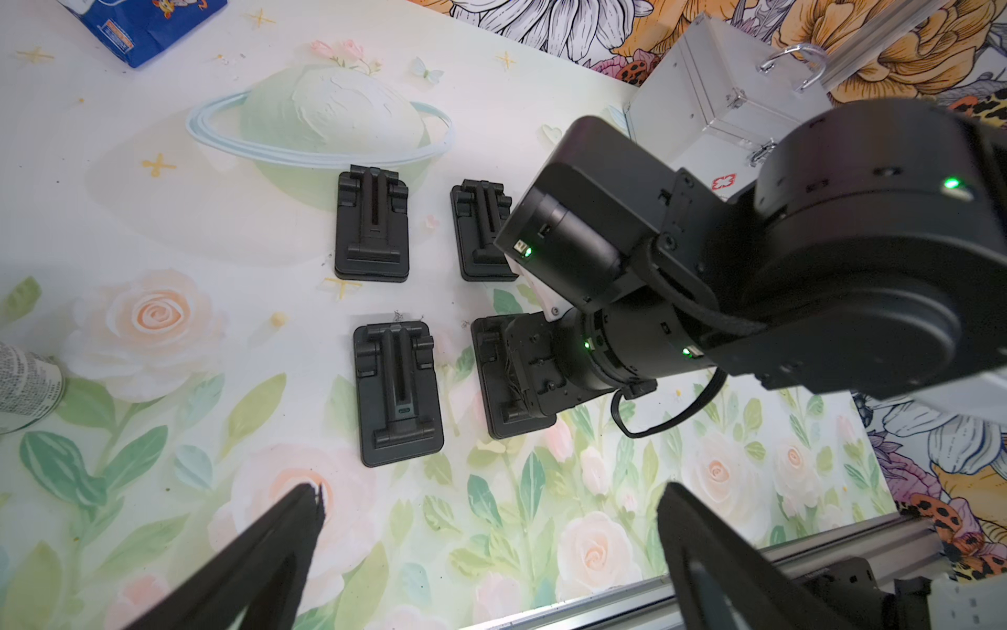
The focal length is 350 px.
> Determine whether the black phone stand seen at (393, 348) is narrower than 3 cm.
no
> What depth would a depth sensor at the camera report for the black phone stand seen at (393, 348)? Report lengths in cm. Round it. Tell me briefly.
I'd say 31 cm.
